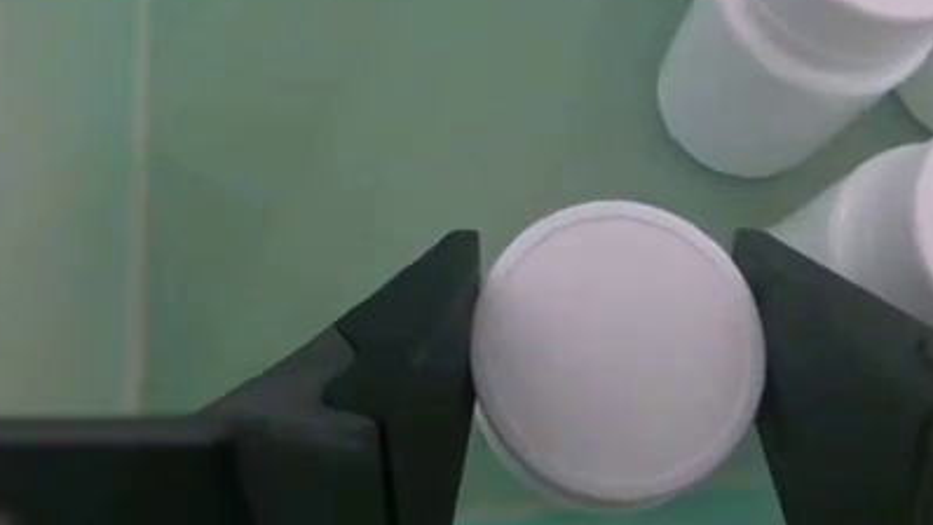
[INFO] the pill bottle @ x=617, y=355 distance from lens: 9 centimeters.
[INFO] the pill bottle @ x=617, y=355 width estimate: 4 centimeters.
